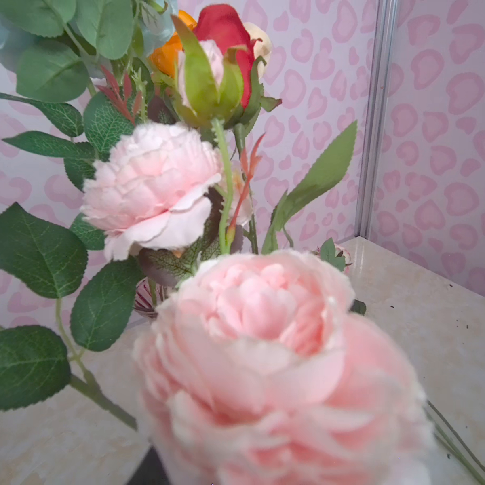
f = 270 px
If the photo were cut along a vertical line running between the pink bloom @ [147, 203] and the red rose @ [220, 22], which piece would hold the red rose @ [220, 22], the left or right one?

right

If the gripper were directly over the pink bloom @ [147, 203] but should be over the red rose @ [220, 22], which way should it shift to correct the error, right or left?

right

